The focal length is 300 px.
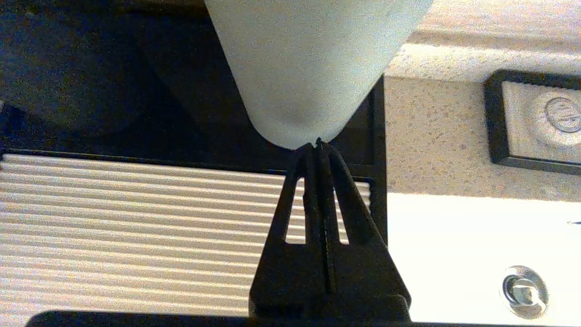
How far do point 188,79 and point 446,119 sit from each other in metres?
0.219

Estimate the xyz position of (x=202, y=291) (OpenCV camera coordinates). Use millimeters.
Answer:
(-44, 63, 149)

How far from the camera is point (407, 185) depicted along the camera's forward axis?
0.803ft

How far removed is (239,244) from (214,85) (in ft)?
0.323

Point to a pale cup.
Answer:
[313,63]

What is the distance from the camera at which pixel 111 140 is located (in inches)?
6.70

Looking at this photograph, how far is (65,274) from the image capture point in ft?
0.489

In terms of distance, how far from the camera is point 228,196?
0.164 metres

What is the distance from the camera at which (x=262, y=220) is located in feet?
0.530

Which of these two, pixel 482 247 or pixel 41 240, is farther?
pixel 482 247

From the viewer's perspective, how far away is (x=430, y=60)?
24.9 cm

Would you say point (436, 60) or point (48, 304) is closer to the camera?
point (48, 304)

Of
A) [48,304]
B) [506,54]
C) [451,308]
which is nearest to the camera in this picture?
[48,304]

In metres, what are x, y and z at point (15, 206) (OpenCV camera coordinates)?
(-0.149, 0.021, 0.159)

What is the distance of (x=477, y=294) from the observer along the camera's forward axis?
14.32 inches

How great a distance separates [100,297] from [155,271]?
2.9 cm

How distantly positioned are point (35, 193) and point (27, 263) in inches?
1.46

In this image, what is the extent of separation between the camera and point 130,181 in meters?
0.164
